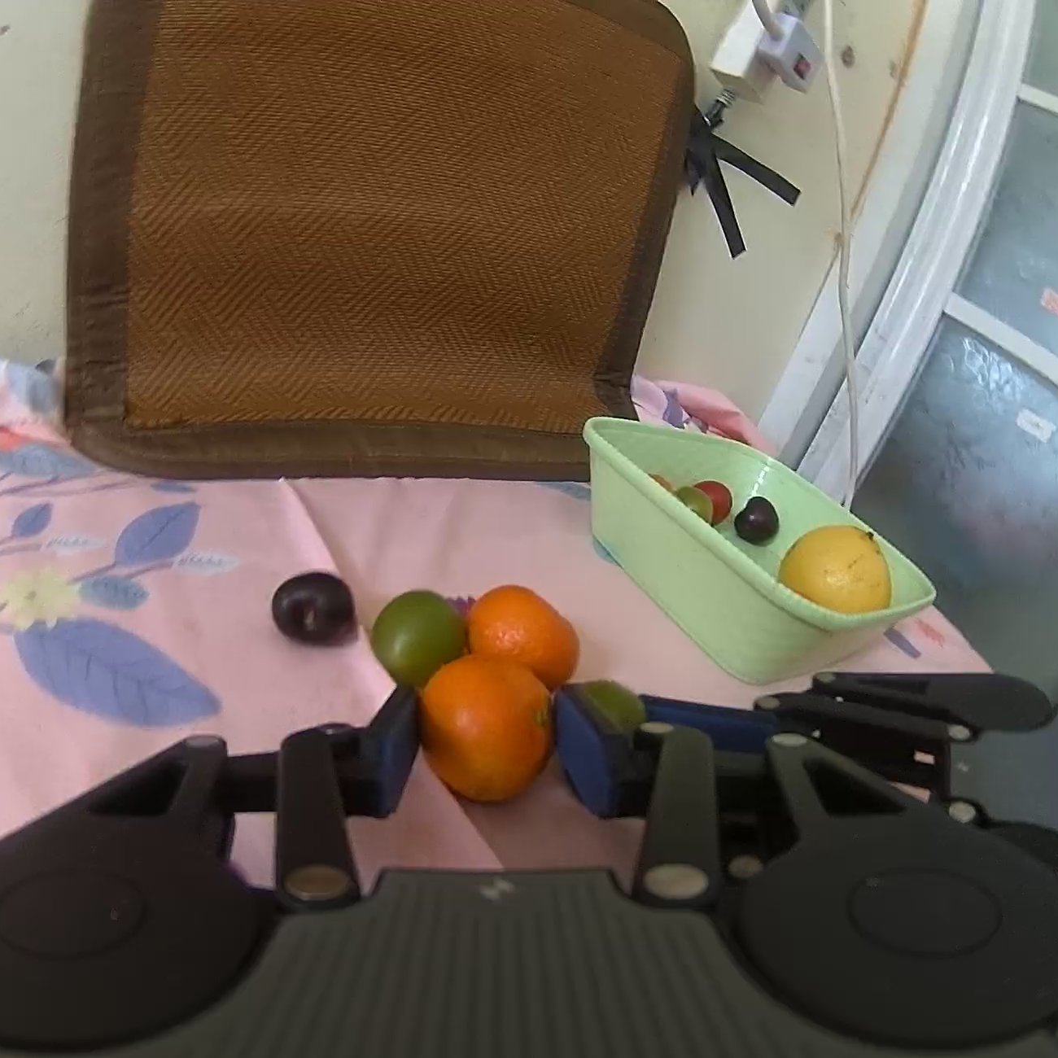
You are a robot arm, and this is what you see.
nearer item, the green fruit vs the brown woven mat: the green fruit
viewer distance to the dark plum: 18.1 cm
object width the dark plum: 2.7 cm
the brown woven mat at (383, 228) to the green fruit at (417, 636) straight line: 24.9 cm
